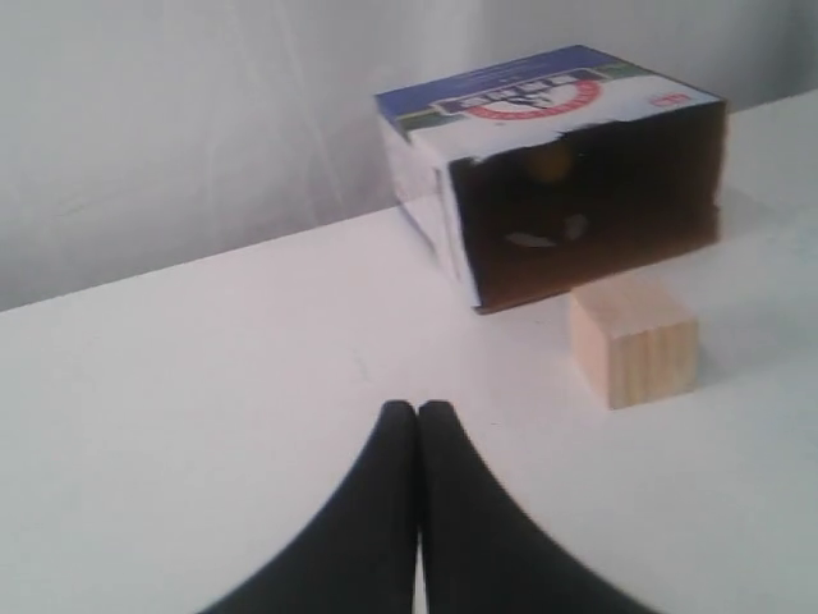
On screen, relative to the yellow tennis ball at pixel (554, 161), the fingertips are lower.
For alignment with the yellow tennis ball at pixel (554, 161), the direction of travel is right.
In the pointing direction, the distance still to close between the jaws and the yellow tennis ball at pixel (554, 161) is 0.40 metres.
